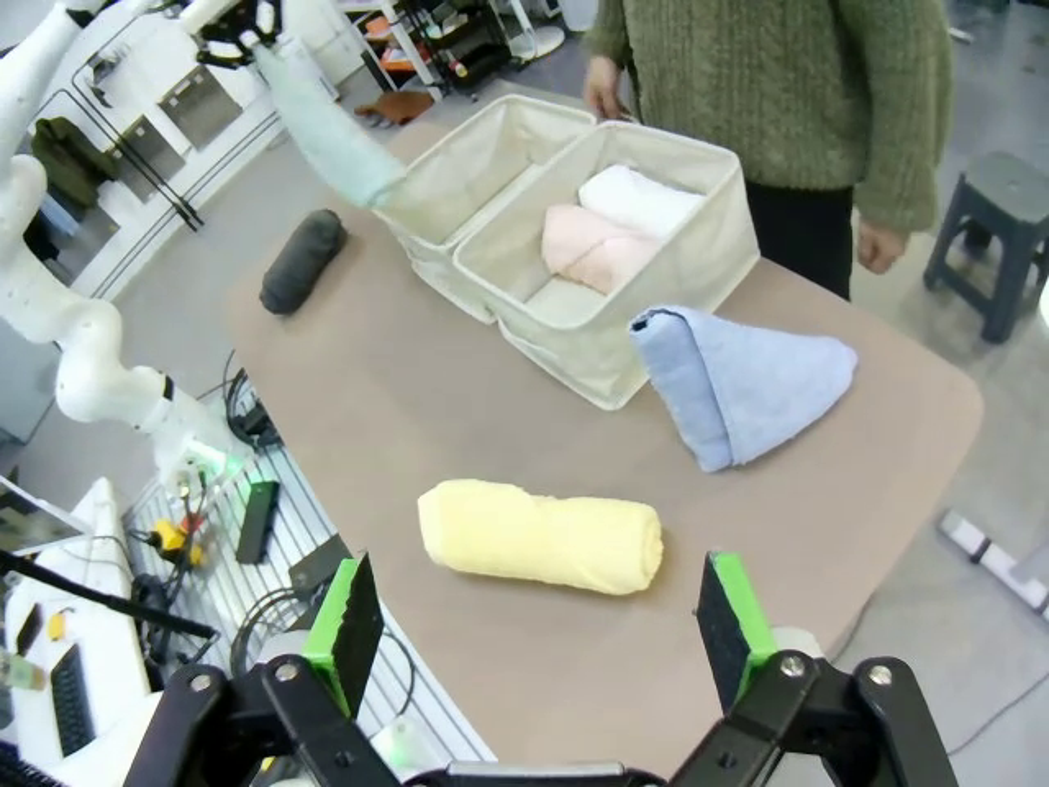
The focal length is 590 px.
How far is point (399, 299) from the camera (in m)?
0.873
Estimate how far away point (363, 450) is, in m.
0.749
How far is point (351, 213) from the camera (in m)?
1.065
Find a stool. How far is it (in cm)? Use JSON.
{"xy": [984, 215], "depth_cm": 113.6}
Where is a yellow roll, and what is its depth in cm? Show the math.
Pixel: (541, 538)
Opposite edges: (533, 581), (544, 497)
Size in pixels = sqrt((544 - 533)^2 + (581 - 497)^2) = 85 px
Real size: about 7.9 cm
Depth = focal length * real size / size in pixels = 590 * 7.9 / 85 = 54.8 cm
